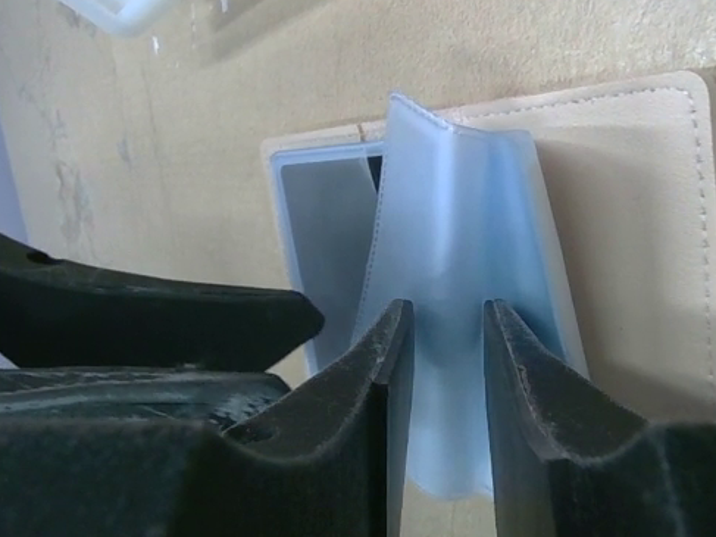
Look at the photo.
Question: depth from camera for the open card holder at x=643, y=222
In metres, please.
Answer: 0.113 m

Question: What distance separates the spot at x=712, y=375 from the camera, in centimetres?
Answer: 11.0 cm

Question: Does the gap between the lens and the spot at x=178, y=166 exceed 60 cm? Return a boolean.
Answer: false

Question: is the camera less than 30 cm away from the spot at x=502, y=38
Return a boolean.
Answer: true

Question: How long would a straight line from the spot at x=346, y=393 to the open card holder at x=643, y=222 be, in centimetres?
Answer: 6.4 cm

